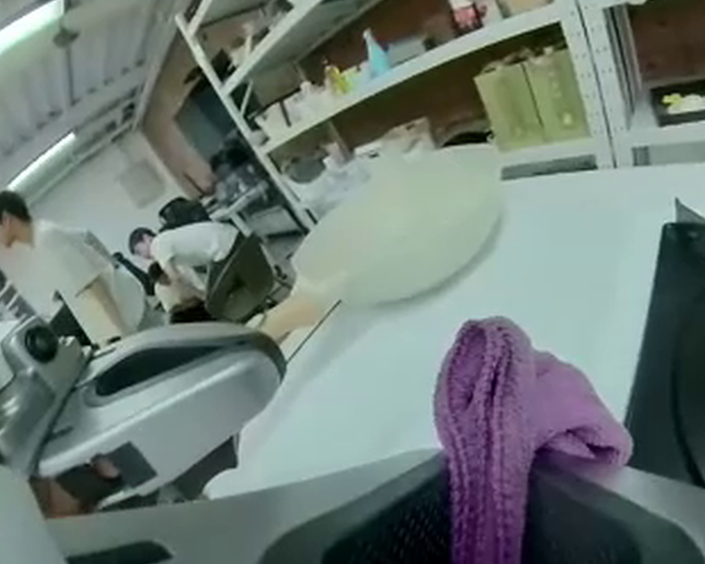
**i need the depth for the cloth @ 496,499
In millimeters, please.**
approximately 80 mm

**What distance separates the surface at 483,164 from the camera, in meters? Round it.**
approximately 0.45 m

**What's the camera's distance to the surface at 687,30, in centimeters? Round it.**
approximately 73 cm

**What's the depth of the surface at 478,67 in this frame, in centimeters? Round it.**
approximately 152 cm

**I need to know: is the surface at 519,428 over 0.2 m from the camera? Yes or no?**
no

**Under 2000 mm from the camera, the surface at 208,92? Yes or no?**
no

